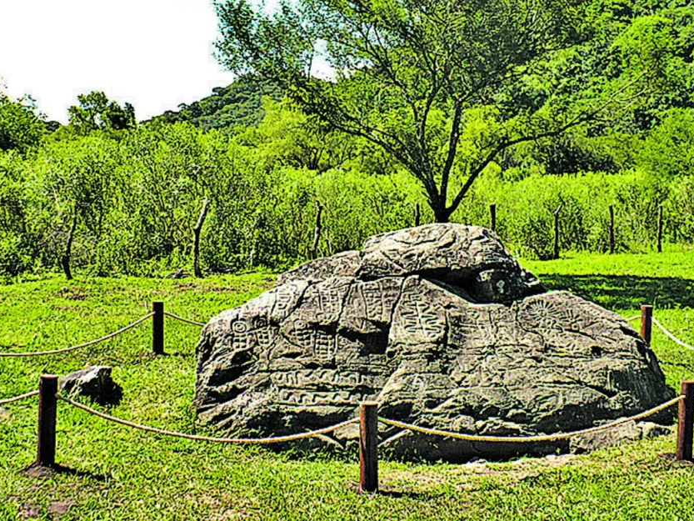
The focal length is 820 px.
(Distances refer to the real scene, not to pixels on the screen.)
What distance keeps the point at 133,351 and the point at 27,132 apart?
107 ft

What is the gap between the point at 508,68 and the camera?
1879 centimetres

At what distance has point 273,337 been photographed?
839 centimetres

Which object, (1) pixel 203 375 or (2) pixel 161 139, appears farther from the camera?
(2) pixel 161 139

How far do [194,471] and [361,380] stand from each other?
187 centimetres

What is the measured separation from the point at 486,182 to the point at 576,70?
267 inches

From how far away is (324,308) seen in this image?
28.0 ft

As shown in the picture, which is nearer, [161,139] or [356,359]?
[356,359]

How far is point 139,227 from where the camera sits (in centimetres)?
2362

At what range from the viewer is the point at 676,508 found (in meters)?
5.91

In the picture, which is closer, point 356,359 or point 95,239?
point 356,359

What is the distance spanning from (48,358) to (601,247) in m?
24.7

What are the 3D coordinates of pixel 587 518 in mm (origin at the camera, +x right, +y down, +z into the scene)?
(1685, 1803, 5773)

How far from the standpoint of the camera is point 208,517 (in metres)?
5.89

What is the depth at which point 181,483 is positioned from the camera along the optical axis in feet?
21.6

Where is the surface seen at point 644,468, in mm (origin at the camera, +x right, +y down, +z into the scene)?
(2443, 1705, 6783)

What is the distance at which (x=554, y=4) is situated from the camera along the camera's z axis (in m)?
18.2

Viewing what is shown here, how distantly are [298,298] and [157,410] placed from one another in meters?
1.96

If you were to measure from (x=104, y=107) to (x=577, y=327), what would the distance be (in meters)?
45.0

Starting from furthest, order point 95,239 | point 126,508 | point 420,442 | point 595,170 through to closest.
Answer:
point 595,170 > point 95,239 > point 420,442 > point 126,508

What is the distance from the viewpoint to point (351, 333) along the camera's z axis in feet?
27.2

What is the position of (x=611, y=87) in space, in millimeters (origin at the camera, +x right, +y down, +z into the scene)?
(6368, -4167, 19836)

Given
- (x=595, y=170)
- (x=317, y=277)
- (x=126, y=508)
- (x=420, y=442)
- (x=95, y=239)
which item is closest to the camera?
(x=126, y=508)
